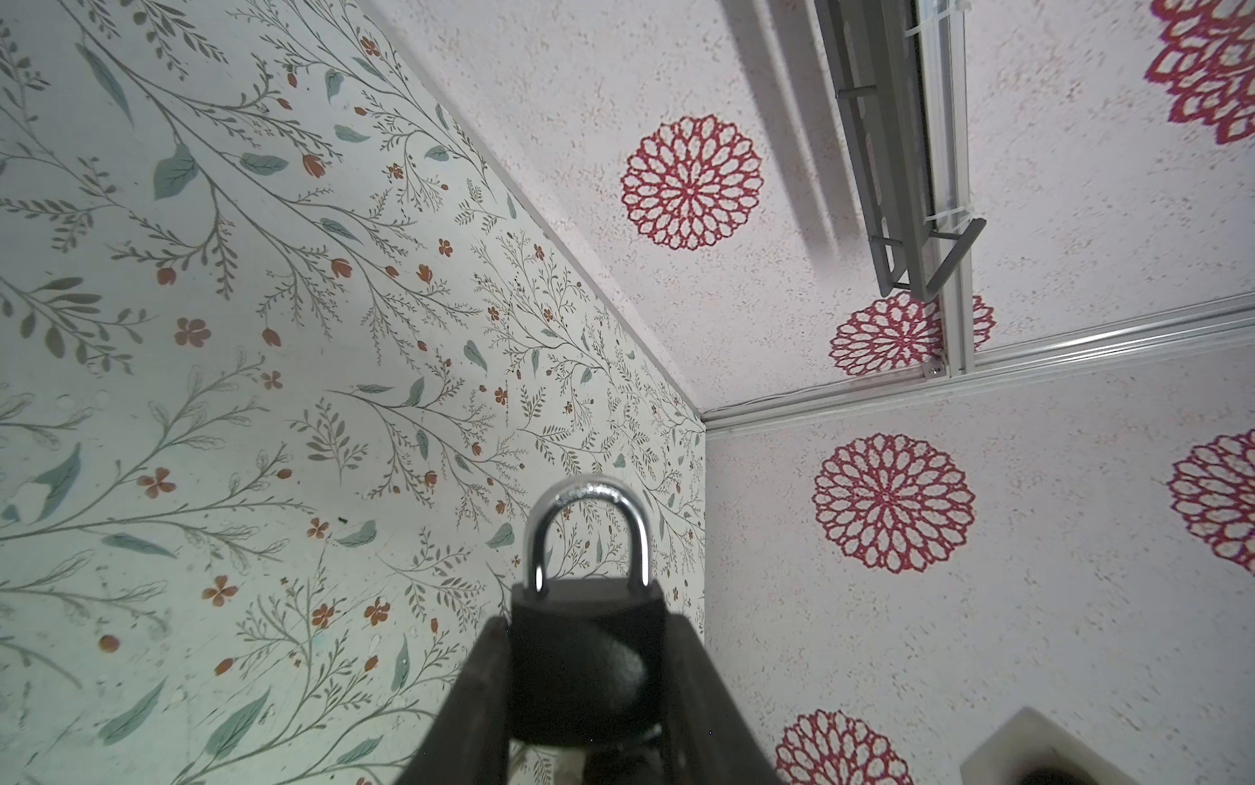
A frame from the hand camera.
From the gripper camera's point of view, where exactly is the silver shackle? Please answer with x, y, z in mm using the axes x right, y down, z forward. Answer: (0, 19, 92)
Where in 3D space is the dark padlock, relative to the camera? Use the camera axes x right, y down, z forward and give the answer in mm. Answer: (-1, 43, 85)
